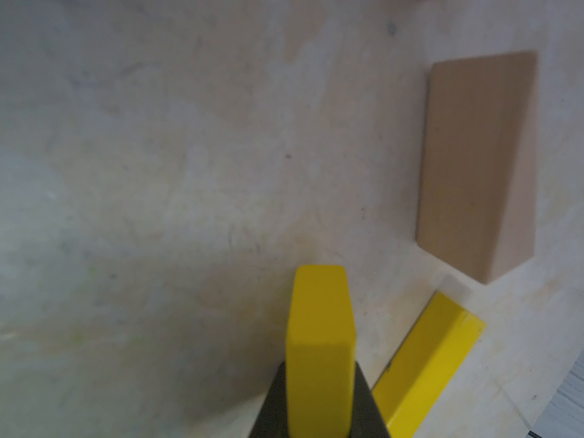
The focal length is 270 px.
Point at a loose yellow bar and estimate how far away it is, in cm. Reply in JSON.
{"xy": [428, 357], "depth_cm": 11.5}
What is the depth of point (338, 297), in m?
0.065
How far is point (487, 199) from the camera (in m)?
0.073
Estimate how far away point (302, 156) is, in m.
0.068
